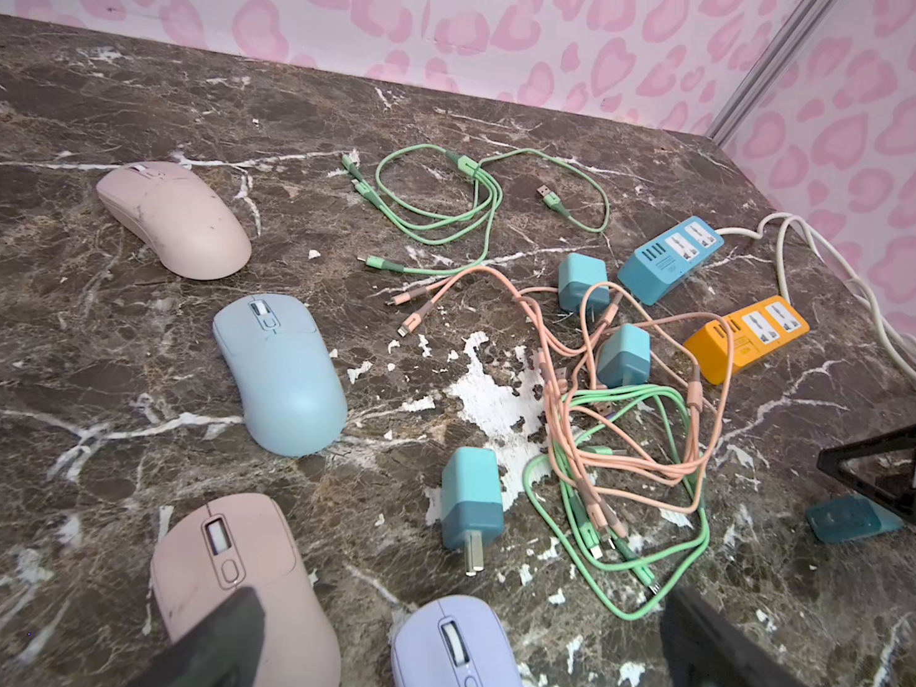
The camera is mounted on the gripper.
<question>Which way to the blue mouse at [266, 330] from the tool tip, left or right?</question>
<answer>left</answer>
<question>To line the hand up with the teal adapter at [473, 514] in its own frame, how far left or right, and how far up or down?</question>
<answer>right: 6 millimetres, down: 78 millimetres</answer>
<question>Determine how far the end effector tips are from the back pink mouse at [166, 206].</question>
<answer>about 309 millimetres</answer>
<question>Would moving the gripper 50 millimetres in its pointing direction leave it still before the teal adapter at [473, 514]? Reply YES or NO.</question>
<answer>YES</answer>
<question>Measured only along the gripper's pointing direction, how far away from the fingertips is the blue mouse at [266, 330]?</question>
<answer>about 174 millimetres</answer>
